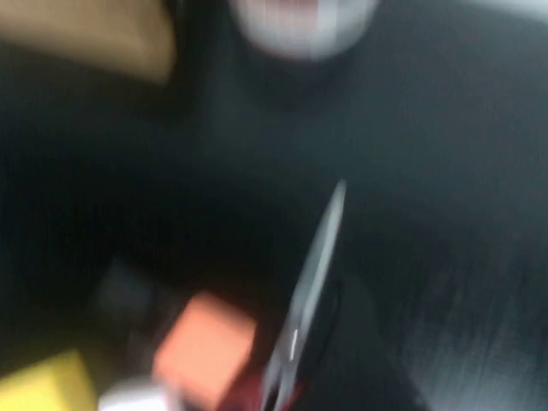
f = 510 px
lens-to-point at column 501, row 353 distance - 27 centimeters
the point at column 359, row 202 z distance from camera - 28 centimeters
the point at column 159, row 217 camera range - 27 centimeters
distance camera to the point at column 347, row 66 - 29 centimeters
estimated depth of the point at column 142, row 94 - 28 centimeters
